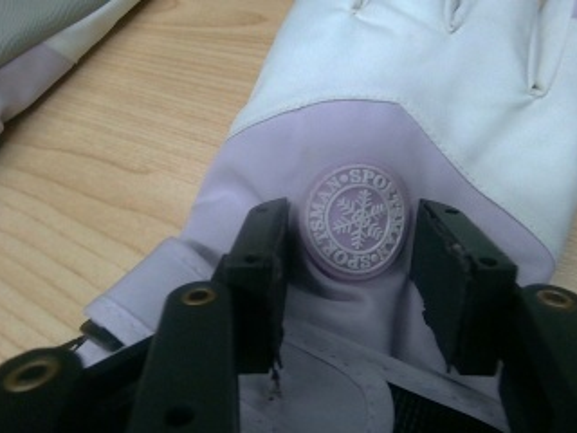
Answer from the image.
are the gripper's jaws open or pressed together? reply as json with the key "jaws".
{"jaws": "open"}

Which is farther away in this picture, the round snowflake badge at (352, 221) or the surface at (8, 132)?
the surface at (8, 132)

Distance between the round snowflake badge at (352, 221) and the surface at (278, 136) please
approx. 1.1 inches

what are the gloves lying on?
a wood-grain surface

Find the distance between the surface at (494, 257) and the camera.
approx. 2.8 inches

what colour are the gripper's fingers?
the gripper's fingers are black.

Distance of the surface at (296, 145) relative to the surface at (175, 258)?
approx. 1.6 inches

